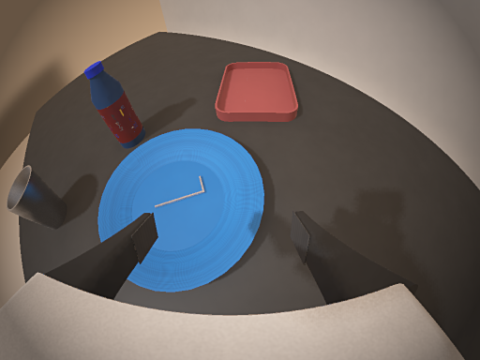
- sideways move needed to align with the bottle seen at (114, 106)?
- For the bottle seen at (114, 106): 0.178 m left.
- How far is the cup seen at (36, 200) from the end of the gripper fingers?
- Close to 0.305 m.
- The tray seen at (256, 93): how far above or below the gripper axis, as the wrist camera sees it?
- 0.131 m up.
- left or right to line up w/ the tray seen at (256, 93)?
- It's right for the tray seen at (256, 93).
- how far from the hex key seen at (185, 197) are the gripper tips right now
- The fingertips are 0.144 m from the hex key seen at (185, 197).
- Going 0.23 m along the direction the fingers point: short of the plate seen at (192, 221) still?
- No.
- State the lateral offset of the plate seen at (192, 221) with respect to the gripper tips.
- Close to 0.045 m left.
